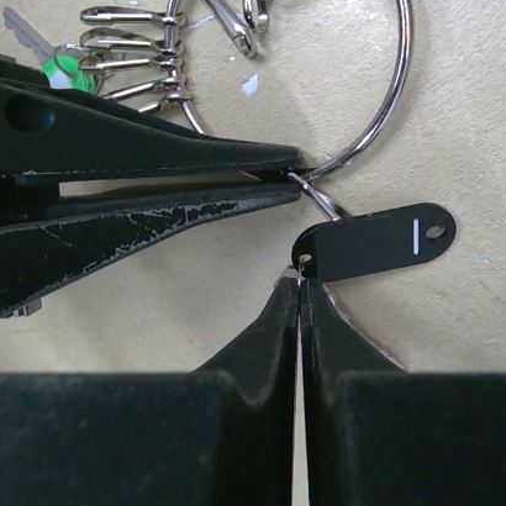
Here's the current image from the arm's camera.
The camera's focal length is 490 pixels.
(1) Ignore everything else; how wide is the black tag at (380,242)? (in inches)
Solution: 0.7in.
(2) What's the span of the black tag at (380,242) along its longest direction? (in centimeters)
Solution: 5.0cm.
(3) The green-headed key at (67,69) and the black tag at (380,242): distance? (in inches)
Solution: 5.3in.
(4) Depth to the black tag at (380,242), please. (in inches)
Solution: 5.8in.
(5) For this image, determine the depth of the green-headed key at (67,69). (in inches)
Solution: 7.1in.
